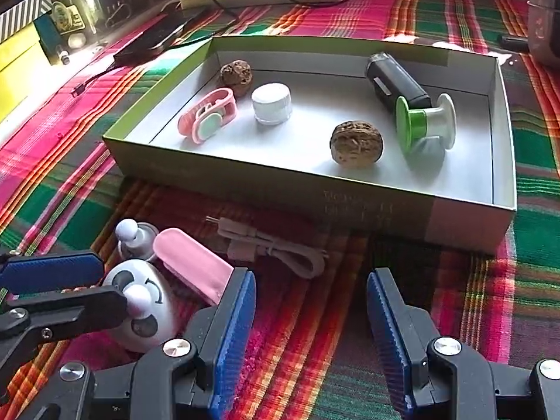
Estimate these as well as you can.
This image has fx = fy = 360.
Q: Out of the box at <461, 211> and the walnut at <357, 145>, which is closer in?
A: the box
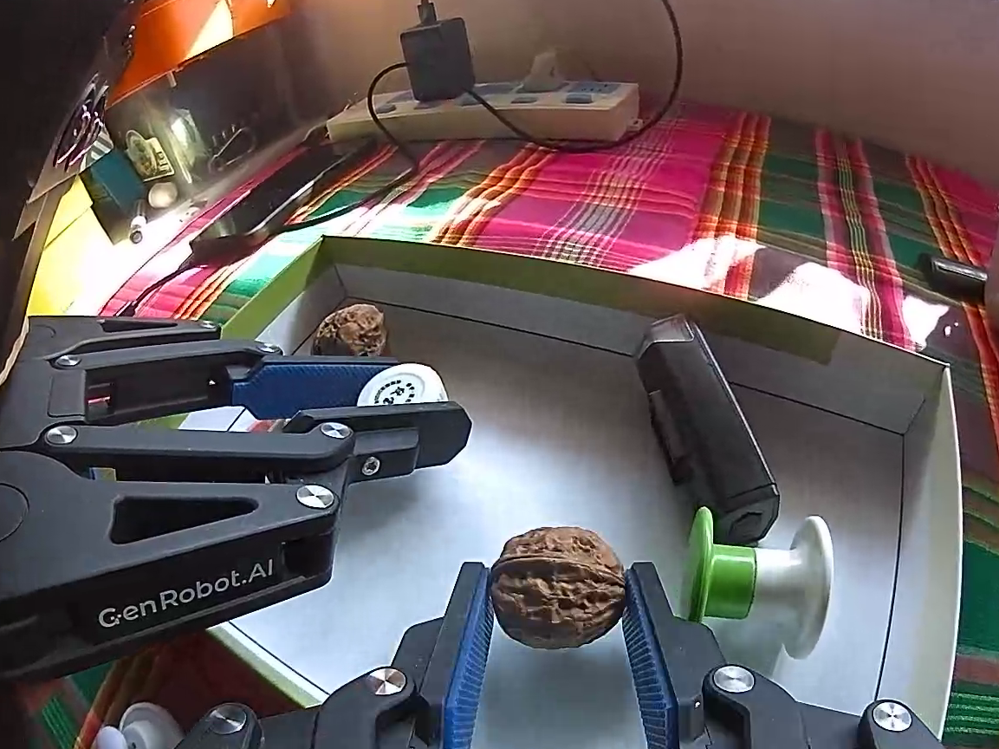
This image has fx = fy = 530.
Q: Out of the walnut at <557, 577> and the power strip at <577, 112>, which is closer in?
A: the walnut
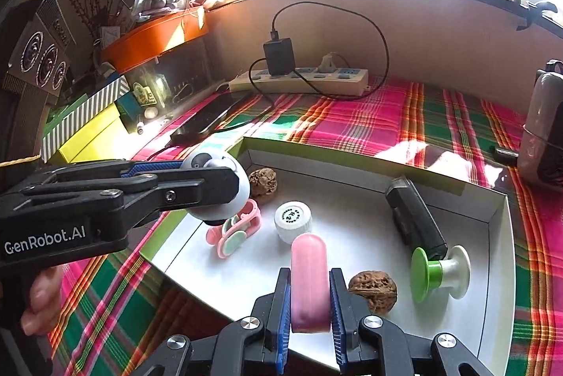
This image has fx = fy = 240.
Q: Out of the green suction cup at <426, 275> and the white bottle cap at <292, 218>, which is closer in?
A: the green suction cup
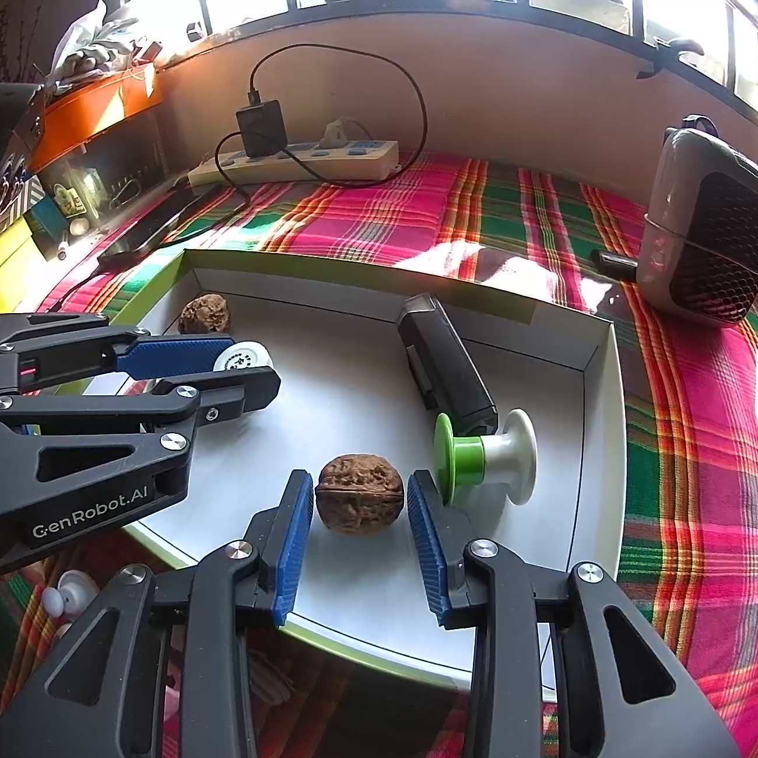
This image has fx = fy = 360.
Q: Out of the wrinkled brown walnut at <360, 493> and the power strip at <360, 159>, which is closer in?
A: the wrinkled brown walnut
